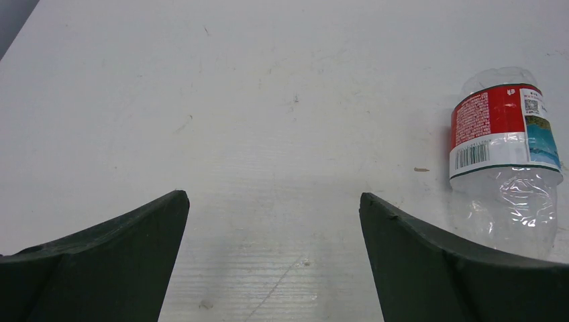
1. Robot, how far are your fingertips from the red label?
7 in.
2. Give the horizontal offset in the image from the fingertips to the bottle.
Right: 6 in.
